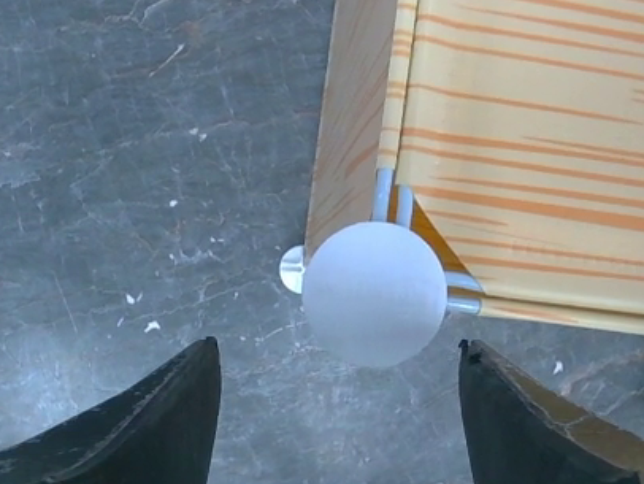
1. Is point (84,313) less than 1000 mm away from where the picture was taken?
yes
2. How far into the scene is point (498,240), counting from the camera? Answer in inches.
6 in
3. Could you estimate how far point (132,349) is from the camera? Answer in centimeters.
45 cm
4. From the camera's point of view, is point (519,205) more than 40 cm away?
no
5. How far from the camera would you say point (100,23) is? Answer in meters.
0.45 m
